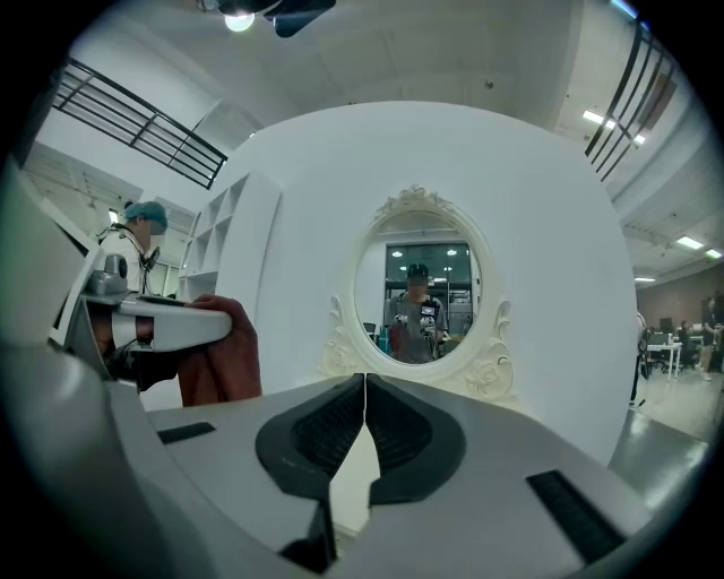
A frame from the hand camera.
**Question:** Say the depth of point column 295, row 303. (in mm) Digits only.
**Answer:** 749

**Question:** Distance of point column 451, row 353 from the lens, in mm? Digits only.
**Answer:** 464

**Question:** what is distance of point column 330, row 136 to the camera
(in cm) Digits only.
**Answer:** 95.3

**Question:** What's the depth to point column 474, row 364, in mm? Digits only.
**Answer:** 435

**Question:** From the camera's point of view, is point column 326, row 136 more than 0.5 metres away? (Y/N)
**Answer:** Y

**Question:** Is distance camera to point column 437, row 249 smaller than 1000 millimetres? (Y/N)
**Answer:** Y

